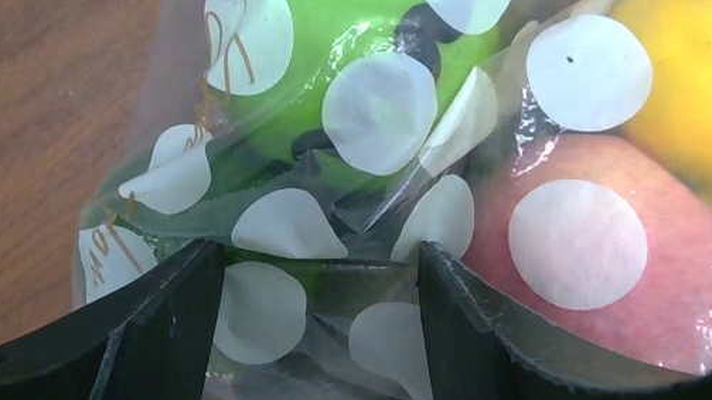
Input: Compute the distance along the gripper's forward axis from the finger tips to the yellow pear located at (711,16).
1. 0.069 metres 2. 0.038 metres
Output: 2
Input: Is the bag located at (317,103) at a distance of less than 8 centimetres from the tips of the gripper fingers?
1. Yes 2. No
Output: 1
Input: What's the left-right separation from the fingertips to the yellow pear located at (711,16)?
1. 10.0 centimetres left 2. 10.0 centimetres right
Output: 2
